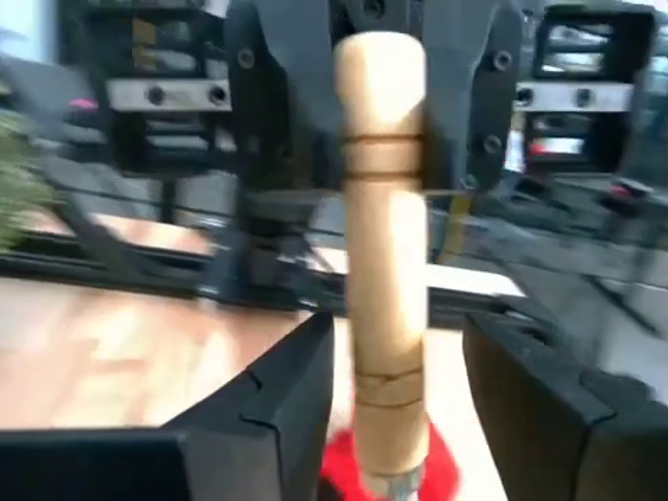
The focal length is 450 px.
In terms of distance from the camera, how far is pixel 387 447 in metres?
0.105

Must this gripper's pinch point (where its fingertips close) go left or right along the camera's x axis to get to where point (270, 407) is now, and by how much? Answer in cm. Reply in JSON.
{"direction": "left", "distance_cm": 2.6}

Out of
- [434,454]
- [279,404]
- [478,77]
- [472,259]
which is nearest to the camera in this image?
[279,404]

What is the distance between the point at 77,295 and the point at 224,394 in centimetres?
47.2

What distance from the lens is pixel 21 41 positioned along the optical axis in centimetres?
267.1

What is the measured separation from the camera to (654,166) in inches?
131.13

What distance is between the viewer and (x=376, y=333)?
0.336 ft

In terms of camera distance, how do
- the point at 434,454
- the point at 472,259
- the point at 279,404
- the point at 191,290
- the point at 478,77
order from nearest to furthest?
the point at 279,404, the point at 478,77, the point at 434,454, the point at 191,290, the point at 472,259

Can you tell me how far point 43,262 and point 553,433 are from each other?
1.783 feet

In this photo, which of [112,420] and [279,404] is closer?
[279,404]

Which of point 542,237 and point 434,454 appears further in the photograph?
point 542,237

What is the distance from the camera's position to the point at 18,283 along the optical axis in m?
0.471

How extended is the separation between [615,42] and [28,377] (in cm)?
43.5

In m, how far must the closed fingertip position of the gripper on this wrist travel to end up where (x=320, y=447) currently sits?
0.034

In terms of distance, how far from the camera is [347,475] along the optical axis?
27.6cm

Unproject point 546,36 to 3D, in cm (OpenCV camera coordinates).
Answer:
(7.1, -7.2, 14.6)

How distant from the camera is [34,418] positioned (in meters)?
0.335

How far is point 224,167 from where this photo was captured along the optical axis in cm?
17.5

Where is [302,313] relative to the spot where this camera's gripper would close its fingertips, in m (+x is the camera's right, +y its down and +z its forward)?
(-0.052, 0.054, 0.412)

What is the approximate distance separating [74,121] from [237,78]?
78.2cm

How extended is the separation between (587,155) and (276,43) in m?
0.117

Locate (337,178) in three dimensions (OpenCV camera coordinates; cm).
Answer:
(0.1, -1.5, 9.6)

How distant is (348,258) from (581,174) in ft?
0.362

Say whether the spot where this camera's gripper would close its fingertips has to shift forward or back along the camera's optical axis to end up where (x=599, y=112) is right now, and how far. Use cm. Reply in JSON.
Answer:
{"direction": "forward", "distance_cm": 4.2}

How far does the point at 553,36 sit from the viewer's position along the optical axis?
14.5cm

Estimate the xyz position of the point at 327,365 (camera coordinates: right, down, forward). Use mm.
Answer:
(-1, 23, 92)

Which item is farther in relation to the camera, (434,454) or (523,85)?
(434,454)
